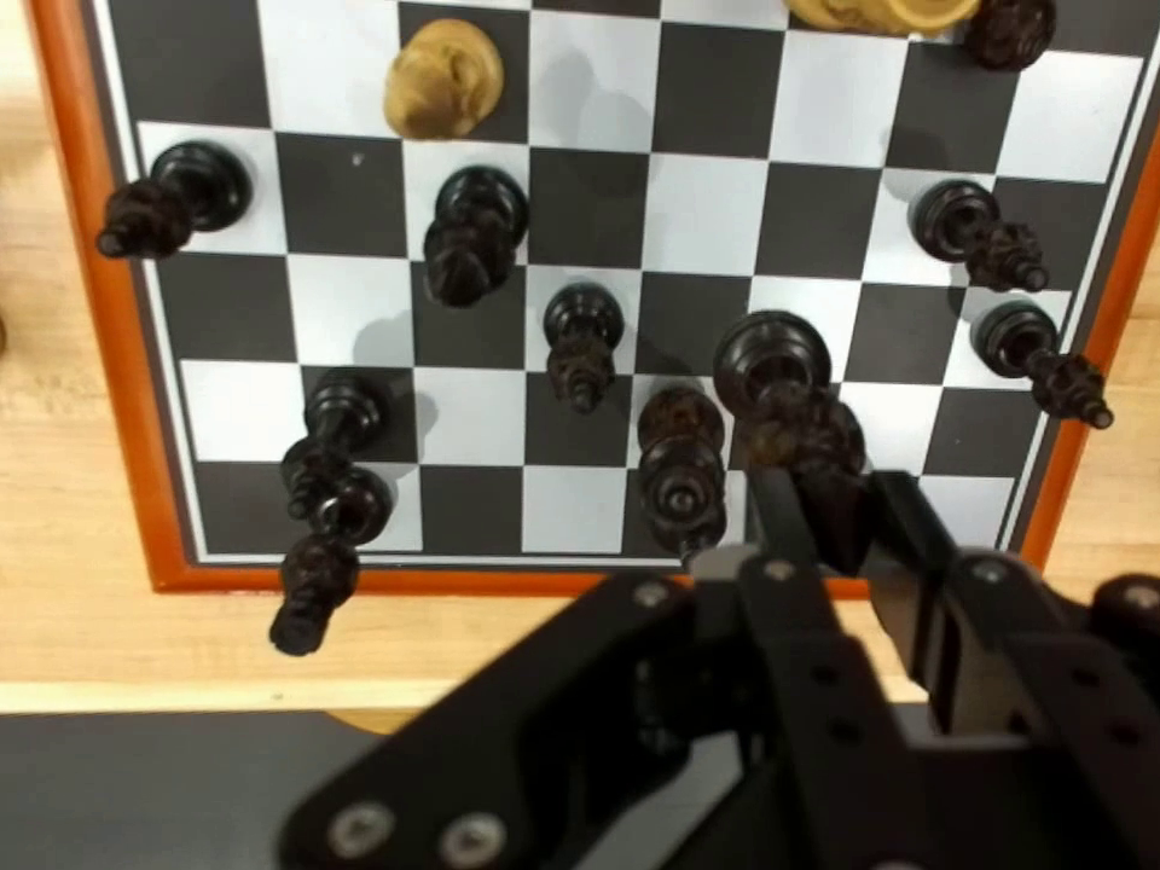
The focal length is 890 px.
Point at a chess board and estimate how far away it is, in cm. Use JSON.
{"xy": [719, 137], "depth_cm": 29.0}
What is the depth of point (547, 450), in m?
0.339
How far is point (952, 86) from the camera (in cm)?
28.8
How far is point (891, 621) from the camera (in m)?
0.159
